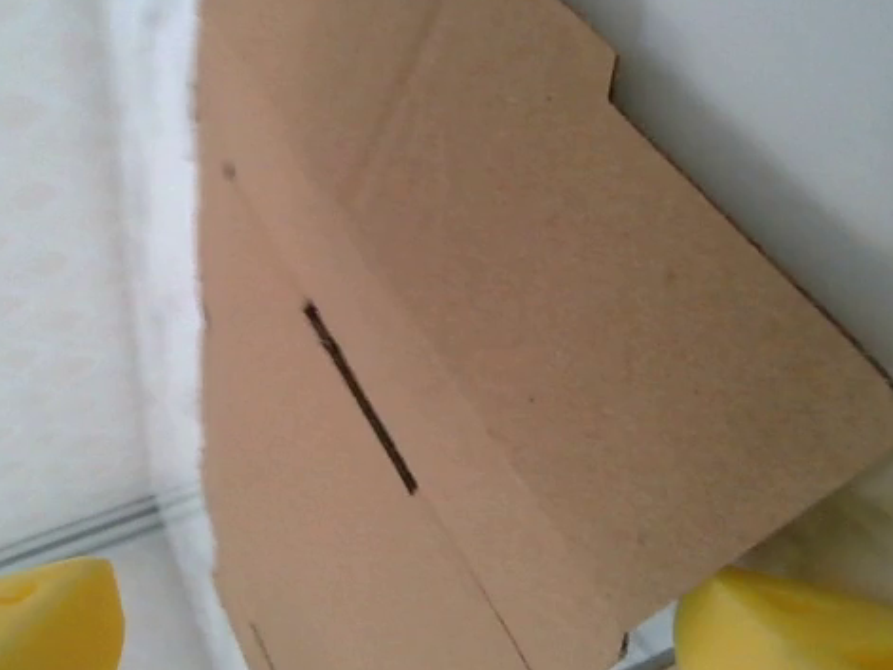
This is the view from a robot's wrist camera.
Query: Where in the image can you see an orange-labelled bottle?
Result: orange-labelled bottle not visible
Query: Could you tell me how far to the left or right the paper box at (507,287) is from the fingers?
Result: 1.8 centimeters right
